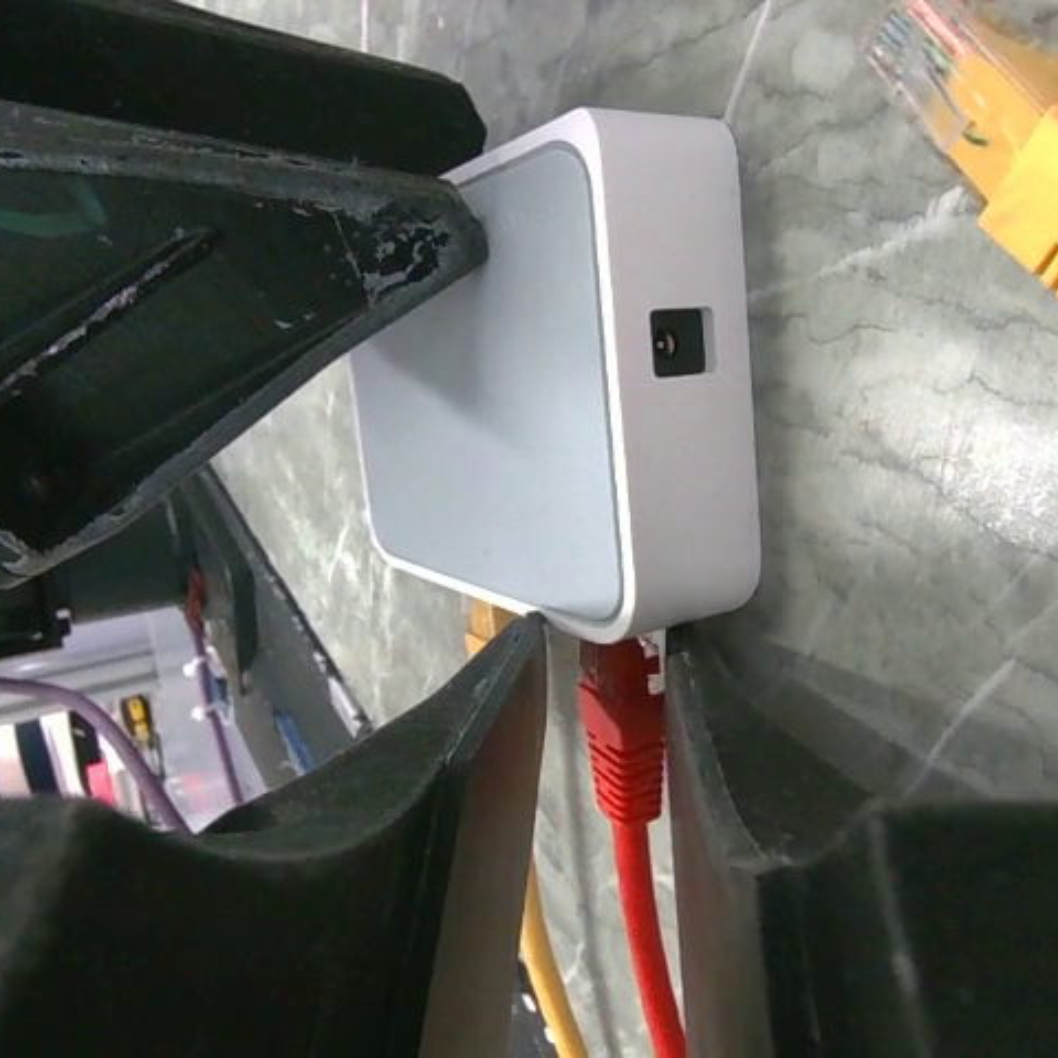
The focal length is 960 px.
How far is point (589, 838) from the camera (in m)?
0.193
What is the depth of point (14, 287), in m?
0.126
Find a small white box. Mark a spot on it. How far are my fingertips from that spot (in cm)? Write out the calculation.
Where the fingertips would meet: pixel (604, 645), depth ≈ 14.9 cm
Small white box: pixel (556, 424), depth ≈ 13.1 cm
Ahead = object depth − fingertip depth = 13.1 − 14.9 = -1.8 cm
Right of the fingertips ≈ -0.6 cm
Down from the fingertips ≈ -3.2 cm
Straight-line distance = √(ahead² + right² + down²) = √((-1.8)² + (-0.6)² + (-3.2)²) = 3.7 cm
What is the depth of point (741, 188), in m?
0.126
